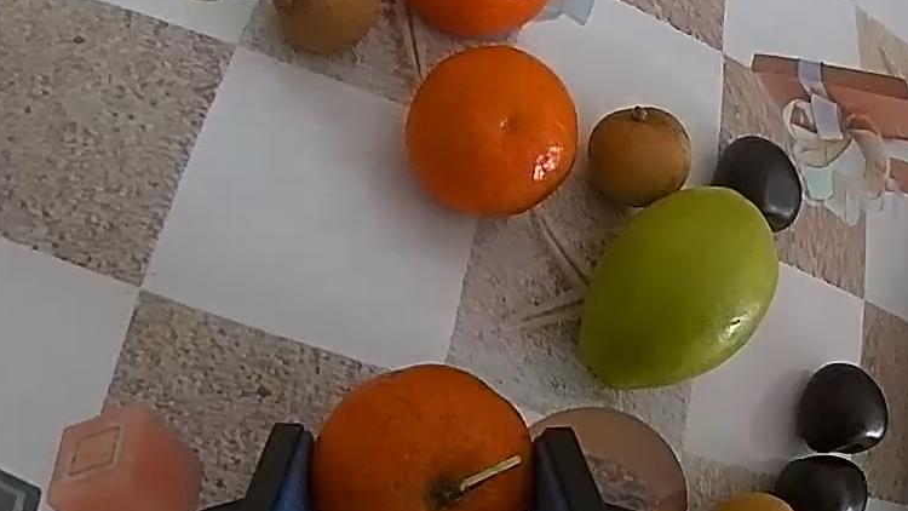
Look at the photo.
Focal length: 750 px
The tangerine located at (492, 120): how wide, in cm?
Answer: 3.5
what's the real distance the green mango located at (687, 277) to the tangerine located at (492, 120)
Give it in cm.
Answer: 5.2
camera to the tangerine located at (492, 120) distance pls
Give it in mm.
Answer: 145
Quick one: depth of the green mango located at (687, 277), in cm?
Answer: 14.7
